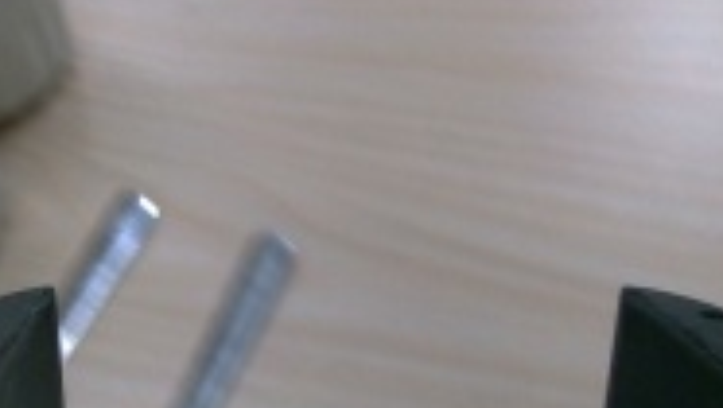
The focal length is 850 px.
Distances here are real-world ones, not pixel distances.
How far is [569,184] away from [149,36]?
0.135 meters

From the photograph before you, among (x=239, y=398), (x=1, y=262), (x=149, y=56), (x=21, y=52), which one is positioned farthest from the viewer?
(x=149, y=56)

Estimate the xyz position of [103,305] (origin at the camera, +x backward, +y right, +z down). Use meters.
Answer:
(-0.199, -0.063, 0.025)

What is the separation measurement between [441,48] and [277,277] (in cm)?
9.6

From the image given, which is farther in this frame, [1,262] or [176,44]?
[176,44]

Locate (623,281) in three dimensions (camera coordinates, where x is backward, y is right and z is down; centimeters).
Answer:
(-20.7, 6.1, 1.9)

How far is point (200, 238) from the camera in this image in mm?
213

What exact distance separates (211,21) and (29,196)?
8.5 centimetres

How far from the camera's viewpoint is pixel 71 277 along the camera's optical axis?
0.670ft

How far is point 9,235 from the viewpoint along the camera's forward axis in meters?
0.213

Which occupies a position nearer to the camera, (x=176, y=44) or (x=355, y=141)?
(x=355, y=141)

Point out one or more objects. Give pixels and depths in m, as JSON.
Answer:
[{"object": "spoon handles", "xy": [211, 374], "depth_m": 0.188}]

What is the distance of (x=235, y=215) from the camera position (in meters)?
0.218

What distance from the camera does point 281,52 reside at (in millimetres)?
261

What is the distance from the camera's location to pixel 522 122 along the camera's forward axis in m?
0.242

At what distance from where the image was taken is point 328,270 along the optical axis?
20.8cm

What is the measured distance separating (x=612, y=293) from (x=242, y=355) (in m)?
0.088

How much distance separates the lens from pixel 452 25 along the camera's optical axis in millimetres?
270
